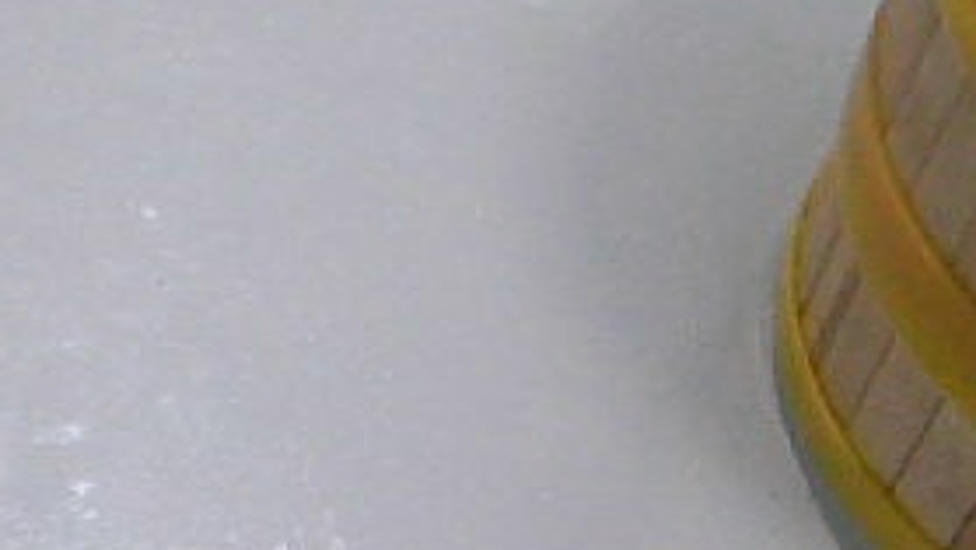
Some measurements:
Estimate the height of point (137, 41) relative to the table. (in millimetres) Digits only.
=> 0
